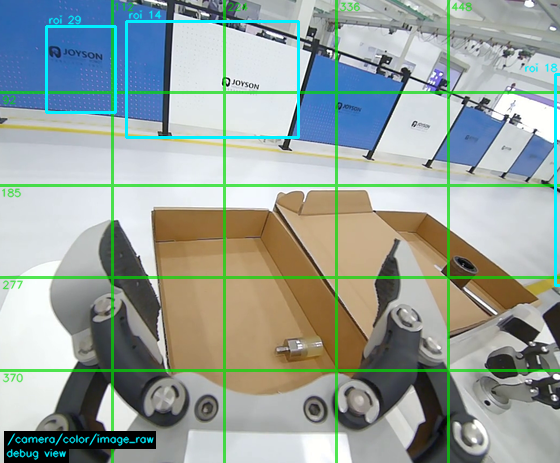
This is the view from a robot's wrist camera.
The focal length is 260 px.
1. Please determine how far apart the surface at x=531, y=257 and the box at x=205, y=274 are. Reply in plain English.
About 11.1 feet.
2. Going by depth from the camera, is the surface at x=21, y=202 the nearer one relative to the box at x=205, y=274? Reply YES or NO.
NO.
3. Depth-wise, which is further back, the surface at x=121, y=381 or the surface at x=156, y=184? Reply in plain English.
The surface at x=156, y=184 is more distant.
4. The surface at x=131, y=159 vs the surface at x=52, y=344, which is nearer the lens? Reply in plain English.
The surface at x=52, y=344 is closest.
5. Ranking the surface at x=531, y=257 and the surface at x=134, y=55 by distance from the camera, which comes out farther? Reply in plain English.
That's the surface at x=531, y=257.
